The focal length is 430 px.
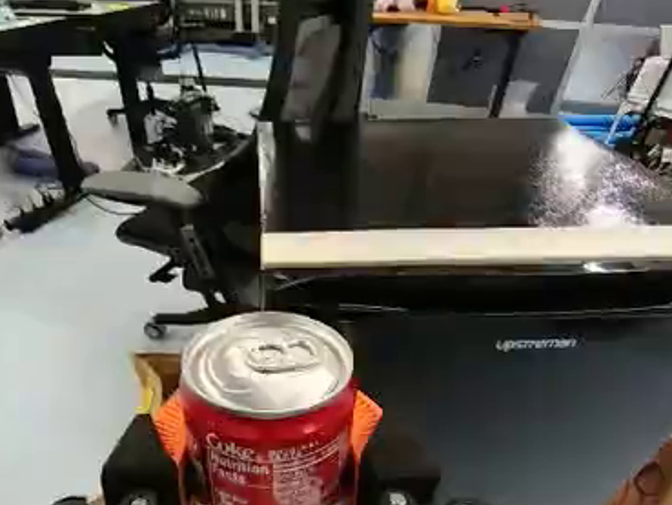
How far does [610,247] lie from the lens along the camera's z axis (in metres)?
0.428

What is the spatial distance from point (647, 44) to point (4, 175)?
153.75 inches

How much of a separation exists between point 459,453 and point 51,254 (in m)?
1.863

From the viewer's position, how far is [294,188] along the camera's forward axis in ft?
1.632

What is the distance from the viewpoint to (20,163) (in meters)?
2.378

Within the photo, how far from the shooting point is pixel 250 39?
6.008m

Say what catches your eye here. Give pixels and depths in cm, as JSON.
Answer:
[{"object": "red drink can", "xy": [264, 480], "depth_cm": 12.2}, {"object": "black fridge", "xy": [543, 416], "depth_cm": 46.7}]

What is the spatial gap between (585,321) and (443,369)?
121 mm

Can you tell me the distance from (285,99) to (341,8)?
0.190 m

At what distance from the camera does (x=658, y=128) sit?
2683 mm

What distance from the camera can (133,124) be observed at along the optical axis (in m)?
2.436

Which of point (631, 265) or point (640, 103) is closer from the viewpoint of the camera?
point (631, 265)

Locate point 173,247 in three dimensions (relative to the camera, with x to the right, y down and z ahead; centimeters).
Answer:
(-38.3, -1.2, 101.1)

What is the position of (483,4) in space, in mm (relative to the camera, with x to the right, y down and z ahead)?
(879, -1487, 3108)

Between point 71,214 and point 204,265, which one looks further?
point 71,214

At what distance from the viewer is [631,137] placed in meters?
2.783

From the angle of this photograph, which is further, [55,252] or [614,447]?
[55,252]

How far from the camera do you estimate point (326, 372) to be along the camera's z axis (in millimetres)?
132
